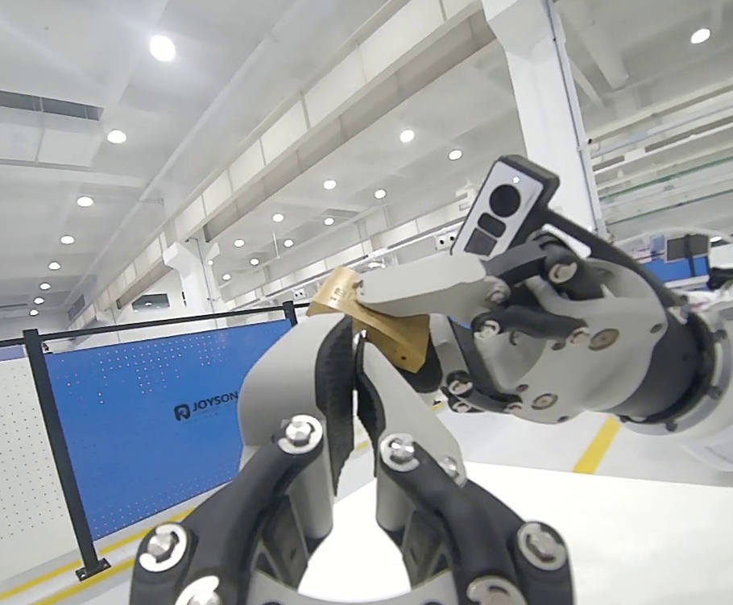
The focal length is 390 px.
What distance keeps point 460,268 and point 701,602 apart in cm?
38.2

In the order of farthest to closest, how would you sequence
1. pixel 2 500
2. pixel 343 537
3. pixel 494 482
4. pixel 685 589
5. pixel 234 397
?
pixel 234 397 > pixel 2 500 > pixel 494 482 > pixel 343 537 > pixel 685 589

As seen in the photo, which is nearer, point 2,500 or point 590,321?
point 590,321

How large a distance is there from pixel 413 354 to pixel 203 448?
227.0cm

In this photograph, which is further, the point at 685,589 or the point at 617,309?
the point at 685,589

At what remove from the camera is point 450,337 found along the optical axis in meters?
0.167

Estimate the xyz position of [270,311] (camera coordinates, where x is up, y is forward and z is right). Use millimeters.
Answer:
(-61, 2611, -650)

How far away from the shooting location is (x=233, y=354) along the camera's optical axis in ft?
7.596

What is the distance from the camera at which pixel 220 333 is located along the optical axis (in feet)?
7.508

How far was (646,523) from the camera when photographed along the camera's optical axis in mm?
391

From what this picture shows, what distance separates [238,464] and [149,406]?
612 mm

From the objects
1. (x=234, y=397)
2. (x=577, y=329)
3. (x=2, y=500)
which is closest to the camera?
(x=577, y=329)

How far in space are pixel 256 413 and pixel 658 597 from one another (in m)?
0.409

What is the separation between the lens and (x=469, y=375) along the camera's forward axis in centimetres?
16.1

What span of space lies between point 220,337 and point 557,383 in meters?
2.333

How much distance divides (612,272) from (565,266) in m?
0.030

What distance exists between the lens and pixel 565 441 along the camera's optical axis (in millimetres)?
2158

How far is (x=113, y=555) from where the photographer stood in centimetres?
160.7

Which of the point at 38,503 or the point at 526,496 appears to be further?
the point at 38,503

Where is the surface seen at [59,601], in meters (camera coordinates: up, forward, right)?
(-1.174, 1.300, -1.228)

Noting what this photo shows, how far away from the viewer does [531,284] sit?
14.4cm

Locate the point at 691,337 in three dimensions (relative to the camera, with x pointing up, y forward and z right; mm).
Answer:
(-14, 161, 141)

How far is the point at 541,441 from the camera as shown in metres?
2.216
